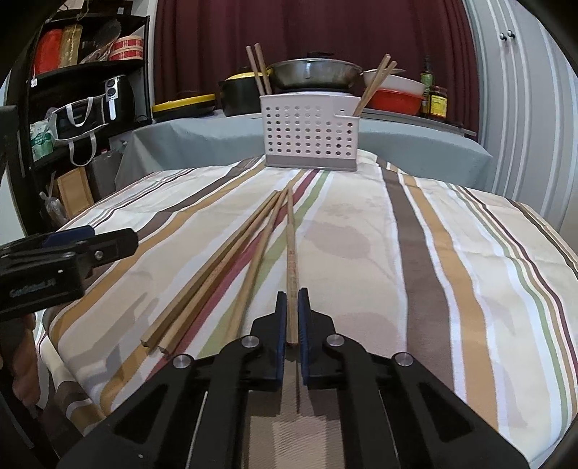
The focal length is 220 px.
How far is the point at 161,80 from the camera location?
0.877 meters

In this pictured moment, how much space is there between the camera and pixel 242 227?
0.211 m

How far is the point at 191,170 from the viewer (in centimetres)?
46.4

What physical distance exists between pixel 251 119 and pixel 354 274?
2.086ft

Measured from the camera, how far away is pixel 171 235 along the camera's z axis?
0.693 feet

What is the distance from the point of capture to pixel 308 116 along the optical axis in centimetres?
34.6

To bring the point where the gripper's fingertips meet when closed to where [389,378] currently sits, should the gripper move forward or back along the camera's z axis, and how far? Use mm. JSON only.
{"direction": "back", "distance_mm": 72}

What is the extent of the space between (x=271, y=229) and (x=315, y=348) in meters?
0.150

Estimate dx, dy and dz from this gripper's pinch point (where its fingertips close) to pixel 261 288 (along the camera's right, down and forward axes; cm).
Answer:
(-2.2, -0.6, 1.6)

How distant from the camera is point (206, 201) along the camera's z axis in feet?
0.945

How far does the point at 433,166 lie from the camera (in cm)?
47.3

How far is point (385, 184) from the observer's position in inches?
12.64

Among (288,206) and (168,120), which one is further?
(168,120)

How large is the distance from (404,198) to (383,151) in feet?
0.977

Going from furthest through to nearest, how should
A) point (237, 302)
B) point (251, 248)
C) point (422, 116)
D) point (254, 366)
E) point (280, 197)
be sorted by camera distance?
point (422, 116) > point (280, 197) > point (251, 248) > point (237, 302) > point (254, 366)

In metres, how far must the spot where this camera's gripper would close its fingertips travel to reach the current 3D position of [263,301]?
0.020

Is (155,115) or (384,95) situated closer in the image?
(384,95)

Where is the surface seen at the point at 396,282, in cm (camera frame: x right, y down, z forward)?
(7.5, 2.8, 14.4)

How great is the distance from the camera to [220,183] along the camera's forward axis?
0.354m

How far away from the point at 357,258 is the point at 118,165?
1144mm

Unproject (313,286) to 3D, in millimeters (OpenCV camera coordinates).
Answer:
(14, 29, 146)

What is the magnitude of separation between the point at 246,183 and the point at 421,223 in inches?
10.44

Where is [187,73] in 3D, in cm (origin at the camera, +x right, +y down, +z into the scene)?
(-61.9, -100.8, 90.4)

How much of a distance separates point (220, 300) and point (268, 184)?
231mm

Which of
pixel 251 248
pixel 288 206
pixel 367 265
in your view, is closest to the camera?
pixel 367 265

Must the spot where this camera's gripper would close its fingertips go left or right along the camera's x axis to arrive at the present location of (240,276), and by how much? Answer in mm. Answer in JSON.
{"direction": "left", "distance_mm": 38}

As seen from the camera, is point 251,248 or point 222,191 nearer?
point 251,248
